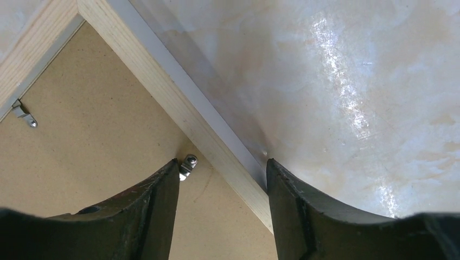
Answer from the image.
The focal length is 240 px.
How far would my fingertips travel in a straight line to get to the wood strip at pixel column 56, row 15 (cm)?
12.8 centimeters.

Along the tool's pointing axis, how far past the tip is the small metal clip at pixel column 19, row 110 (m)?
0.033 meters.

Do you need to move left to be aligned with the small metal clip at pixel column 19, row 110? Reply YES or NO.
YES.

